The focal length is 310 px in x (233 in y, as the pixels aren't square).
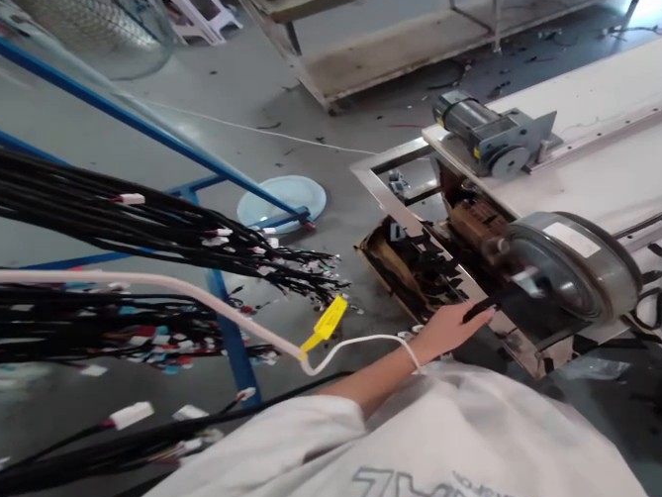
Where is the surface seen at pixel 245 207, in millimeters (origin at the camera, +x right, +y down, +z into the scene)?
(-448, -316, 2135)

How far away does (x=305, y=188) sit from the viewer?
1963mm

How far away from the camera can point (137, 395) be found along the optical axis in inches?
79.52

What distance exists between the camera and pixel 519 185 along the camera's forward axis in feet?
1.806

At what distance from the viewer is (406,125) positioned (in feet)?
6.257

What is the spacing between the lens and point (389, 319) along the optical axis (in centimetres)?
138.0

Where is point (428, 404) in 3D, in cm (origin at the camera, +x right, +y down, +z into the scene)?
(9.6, 21.2, 31.3)

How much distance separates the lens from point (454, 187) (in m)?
0.797

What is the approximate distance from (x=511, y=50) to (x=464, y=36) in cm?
33.9

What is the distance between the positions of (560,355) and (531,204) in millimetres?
366

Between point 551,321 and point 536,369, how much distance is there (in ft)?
1.875

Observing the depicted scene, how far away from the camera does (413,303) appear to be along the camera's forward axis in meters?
0.981

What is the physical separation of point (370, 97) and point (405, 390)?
2229 mm

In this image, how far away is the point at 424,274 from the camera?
1079mm

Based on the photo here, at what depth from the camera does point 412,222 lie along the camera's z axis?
62.7 centimetres

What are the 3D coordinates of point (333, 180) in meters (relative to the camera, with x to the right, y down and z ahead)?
(0.024, -0.508, 1.904)

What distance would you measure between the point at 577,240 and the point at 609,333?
28.5 cm
